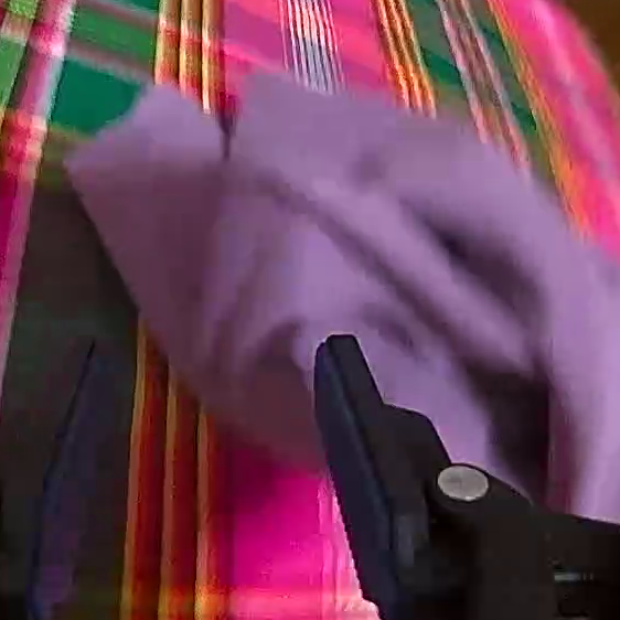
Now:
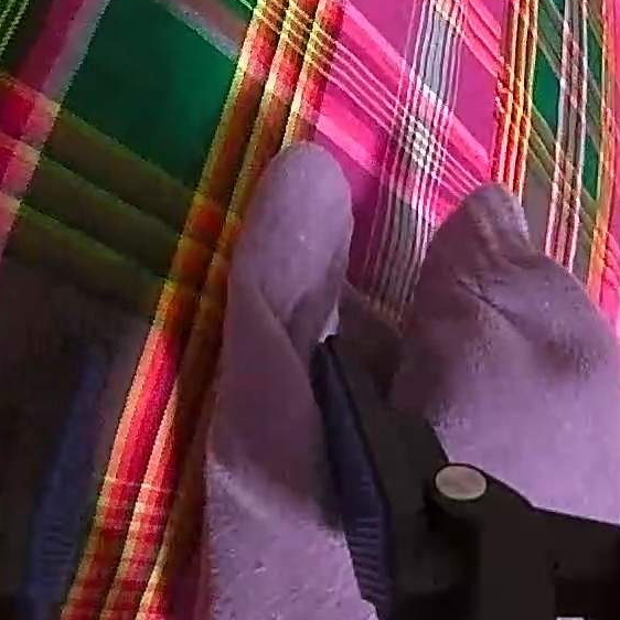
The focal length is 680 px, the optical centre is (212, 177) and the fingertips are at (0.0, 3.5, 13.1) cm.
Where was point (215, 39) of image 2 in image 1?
[134, 79]
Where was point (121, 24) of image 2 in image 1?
[71, 82]
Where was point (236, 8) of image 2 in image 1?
[142, 61]
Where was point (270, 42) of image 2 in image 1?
[174, 75]
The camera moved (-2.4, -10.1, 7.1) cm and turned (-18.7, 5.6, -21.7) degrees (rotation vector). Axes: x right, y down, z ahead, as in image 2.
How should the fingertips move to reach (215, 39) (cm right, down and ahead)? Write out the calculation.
Match in image 1: (134, 79)
Lens distortion: small
Without the rotation = (134, 79) rotated by (18.7, -5.6, 21.7) degrees = (147, -206)
Shift in y = -206 − 39 = -245 px
Pixels from centre = -206 − 177 = -383 px
Depth = (focal length × move down − pixels from centre × move ahead) ÷ shift = (680 × (-10.1) − (-383) × 7.1) ÷ (-245) = (-6868 − (-2719.3)) ÷ (-245) = -4148.7 ÷ (-245) = 16.9 cm
Right of the camera = (x − centre x) × depth ÷ focal length = (215 − 212) × 16.9 ÷ 680 = 0.1 cm
Down from the camera = (y − centre y) × depth ÷ focal length = (39 − 177) × 16.9 ÷ 680 = -3.4 cm
From the fingertips = (right, down, depth) − fingertips = (0.1, -3.4, 16.9) − (0.0, 3.5, 13.1) = (0.1, -6.9, 3.8) cm
Between the fingers? no
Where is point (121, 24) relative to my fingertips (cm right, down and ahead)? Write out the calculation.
Match in image 1: (71, 82)
Lens distortion: small
Without the rotation = (71, 82) rotated by (18.7, -5.6, 21.7) degrees = (78, -233)
Shift in y = -233 − 24 = -257 px
Pixels from centre = -233 − 177 = -410 px
Depth = (focal length × move down − pixels from centre × move ahead) ÷ shift = (680 × (-10.1) − (-410) × 7.1) ÷ (-257) = (-6868 − (-2911)) ÷ (-257) = -3957 ÷ (-257) = 15.4 cm
Right of the camera = (x − centre x) × depth ÷ focal length = (121 − 212) × 15.4 ÷ 680 = -2.1 cm
Down from the camera = (y − centre y) × depth ÷ focal length = (24 − 177) × 15.4 ÷ 680 = -3.5 cm
From the fingertips = (right, down, depth) − fingertips = (-2.1, -3.5, 15.4) − (0.0, 3.5, 13.1) = (-2.1, -7.0, 2.3) cm
Between the fingers? no
